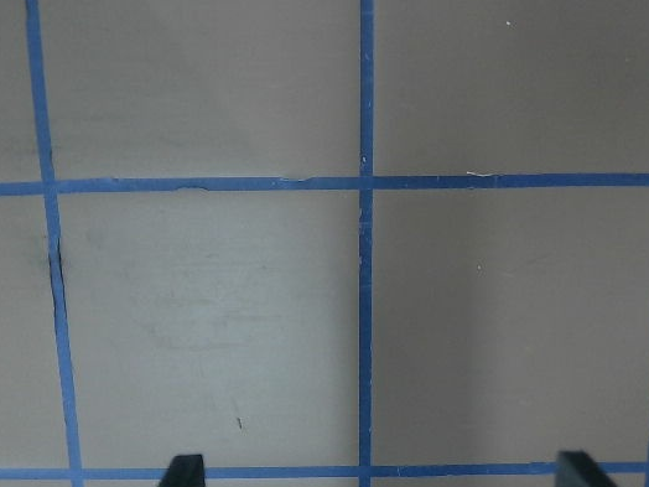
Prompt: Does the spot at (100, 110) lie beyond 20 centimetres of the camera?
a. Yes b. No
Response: a

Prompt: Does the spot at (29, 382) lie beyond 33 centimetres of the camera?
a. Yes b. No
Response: a

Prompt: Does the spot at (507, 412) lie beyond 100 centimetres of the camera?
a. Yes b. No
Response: b

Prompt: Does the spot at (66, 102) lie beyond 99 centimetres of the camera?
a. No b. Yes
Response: a

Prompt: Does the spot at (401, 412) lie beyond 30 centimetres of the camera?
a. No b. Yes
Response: b

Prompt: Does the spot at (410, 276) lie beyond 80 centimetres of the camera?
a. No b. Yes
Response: a

